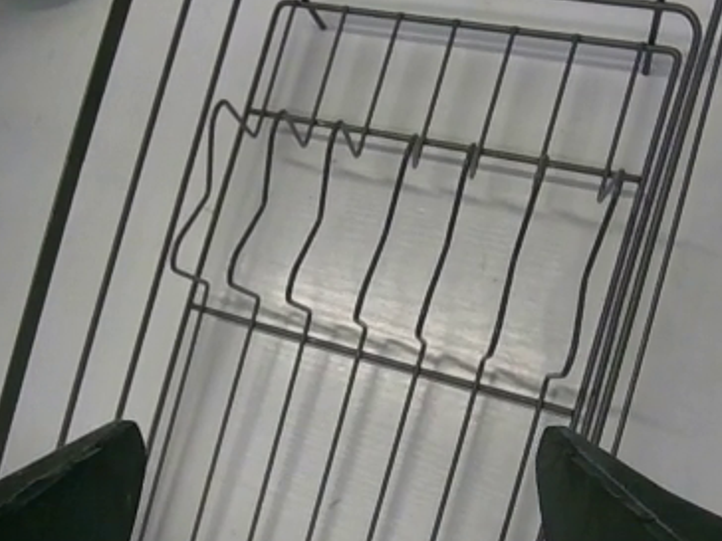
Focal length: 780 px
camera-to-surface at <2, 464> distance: 44.8 cm
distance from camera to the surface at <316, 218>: 41.8 cm
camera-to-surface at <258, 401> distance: 40.5 cm
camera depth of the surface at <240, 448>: 40.3 cm
